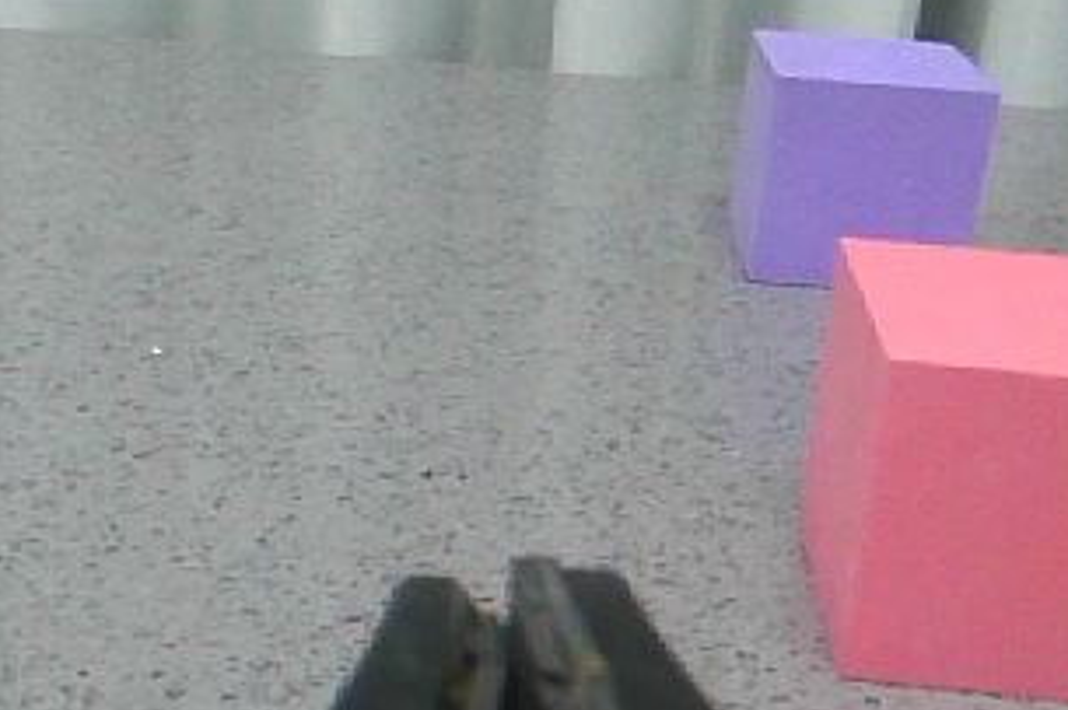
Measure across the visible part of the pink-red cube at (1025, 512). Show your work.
Actual span ≈ 8.2 cm
Endpoints: (1005, 694), (1055, 256)
Span in pixels = √((1055 − 1005)² + (694 − 256)²) = 441 px
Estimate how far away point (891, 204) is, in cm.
47.4
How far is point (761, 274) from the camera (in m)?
0.480
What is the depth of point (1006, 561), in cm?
28.5
